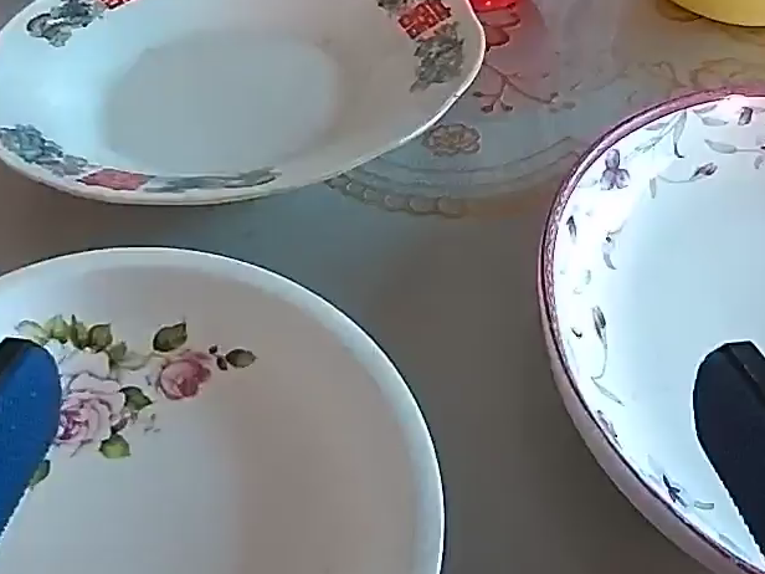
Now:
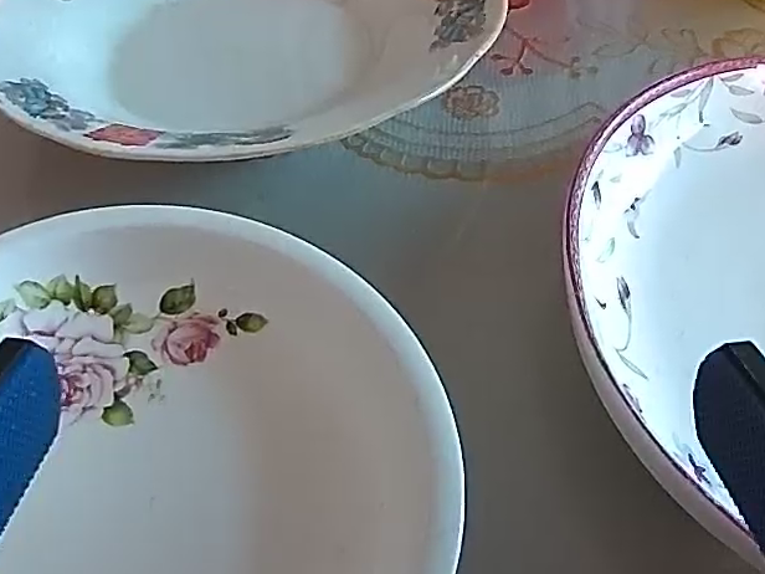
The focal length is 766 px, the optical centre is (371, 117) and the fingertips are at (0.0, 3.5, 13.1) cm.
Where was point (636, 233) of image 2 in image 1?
[612, 264]
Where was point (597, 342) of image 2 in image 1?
[572, 370]
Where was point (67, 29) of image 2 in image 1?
[60, 75]
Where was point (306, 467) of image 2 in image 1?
[293, 495]
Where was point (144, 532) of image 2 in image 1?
[139, 557]
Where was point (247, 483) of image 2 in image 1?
[238, 511]
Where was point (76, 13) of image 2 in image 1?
[68, 58]
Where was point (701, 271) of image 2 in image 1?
[676, 296]
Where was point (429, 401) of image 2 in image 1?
[409, 430]
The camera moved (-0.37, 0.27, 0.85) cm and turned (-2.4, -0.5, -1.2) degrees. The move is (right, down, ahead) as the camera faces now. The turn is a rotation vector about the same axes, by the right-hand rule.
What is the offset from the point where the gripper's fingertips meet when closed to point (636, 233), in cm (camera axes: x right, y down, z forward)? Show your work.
In image 1: (612, 264)
Lens distortion: too large to triangulate
Estimated depth ~ 21.0 cm
Right of the camera ~ 7.7 cm
Down from the camera ~ 3.3 cm
Offset = (right, down, depth) - fingertips = (7.7, 3.3, 21.0) - (0.0, 3.5, 13.1) = (7.7, -0.2, 7.9) cm
Between the fingers? no
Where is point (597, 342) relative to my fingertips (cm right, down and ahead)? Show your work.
In image 1: (572, 370)
Lens distortion: too large to triangulate
Estimated depth ~ 15.8 cm
Right of the camera ~ 5.0 cm
Down from the camera ~ 4.9 cm
Offset = (right, down, depth) - fingertips = (5.0, 4.9, 15.8) - (0.0, 3.5, 13.1) = (5.0, 1.4, 2.7) cm
Between the fingers? no
